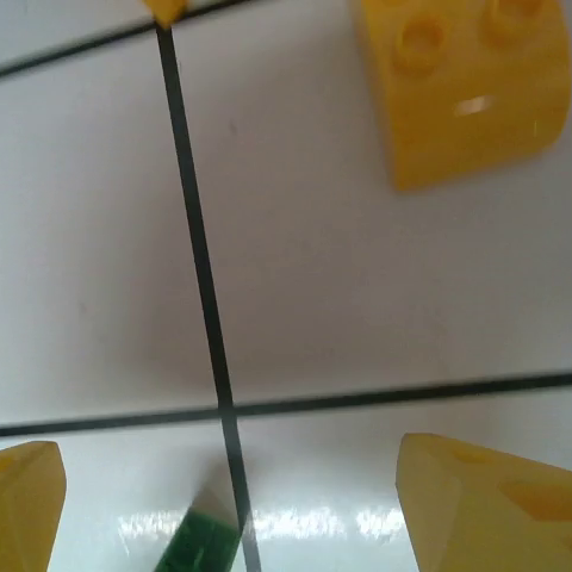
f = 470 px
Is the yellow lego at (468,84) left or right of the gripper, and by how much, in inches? Roughly 2 inches to the right for the yellow lego at (468,84).
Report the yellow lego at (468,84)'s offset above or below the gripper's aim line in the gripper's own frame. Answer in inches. In gripper coordinates, the vertical correction needed to align with the yellow lego at (468,84) is 3 inches up.
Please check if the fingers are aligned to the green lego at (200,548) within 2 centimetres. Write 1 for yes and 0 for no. 0
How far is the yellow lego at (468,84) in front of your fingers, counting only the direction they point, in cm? 3 centimetres in the pointing direction.
